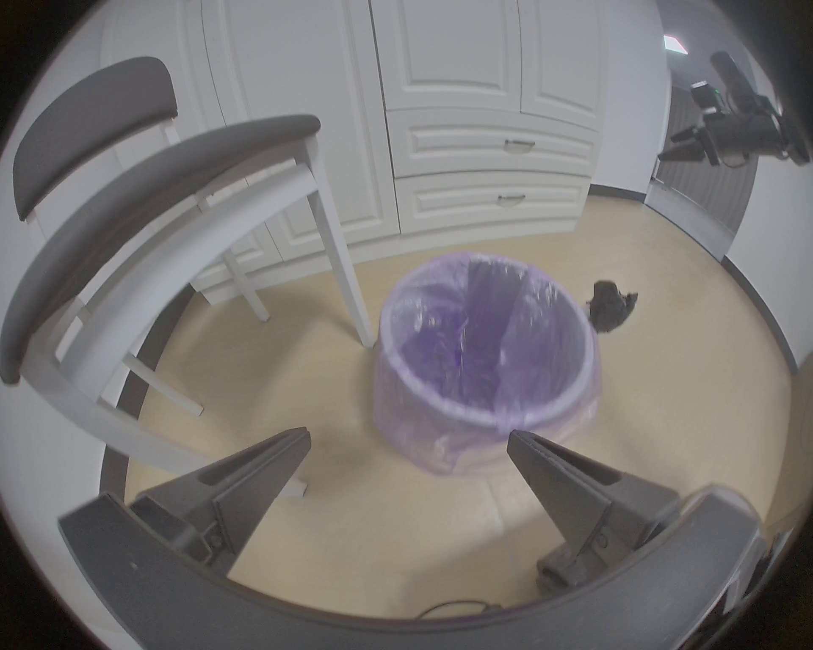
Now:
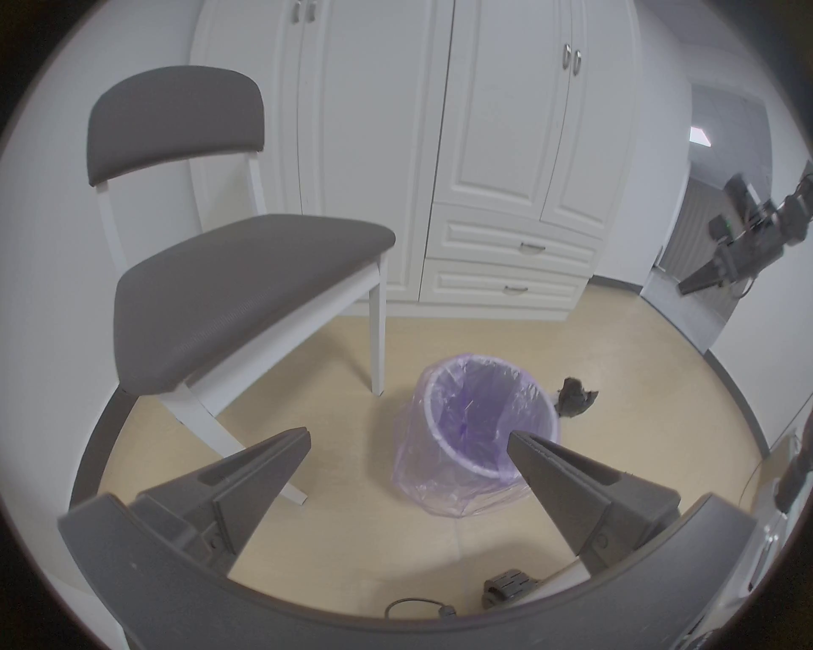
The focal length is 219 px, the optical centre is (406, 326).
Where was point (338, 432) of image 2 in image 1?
[331, 401]
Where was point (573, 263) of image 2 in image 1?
[570, 160]
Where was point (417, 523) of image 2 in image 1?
[444, 495]
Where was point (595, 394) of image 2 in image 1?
[634, 297]
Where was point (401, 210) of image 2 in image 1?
[350, 130]
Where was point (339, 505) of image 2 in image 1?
[346, 489]
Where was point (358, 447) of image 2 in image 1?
[357, 414]
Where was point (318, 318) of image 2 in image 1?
[215, 237]
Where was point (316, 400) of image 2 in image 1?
[302, 370]
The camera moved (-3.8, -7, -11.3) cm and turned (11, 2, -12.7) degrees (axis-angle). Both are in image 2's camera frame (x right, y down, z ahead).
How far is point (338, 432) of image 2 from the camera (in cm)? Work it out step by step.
Match in image 1: (331, 401)
Lens distortion: too large to triangulate
Estimated depth ≈ 49.9 cm
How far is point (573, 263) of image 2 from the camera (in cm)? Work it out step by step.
Match in image 1: (570, 160)
Lens distortion: too large to triangulate
Estimated depth ≈ 77.0 cm
